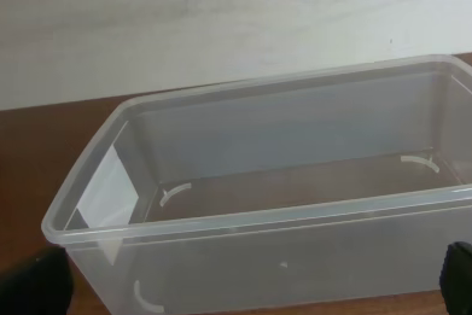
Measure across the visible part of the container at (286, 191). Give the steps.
Physical span ≈ 19.4 cm
Edge pixels: (298, 75), (325, 301)
Apparent span = √((325 − 298)² + (301 − 75)²) = 228 px
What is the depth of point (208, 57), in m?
0.627
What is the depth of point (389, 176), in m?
0.376
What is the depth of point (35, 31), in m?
0.627
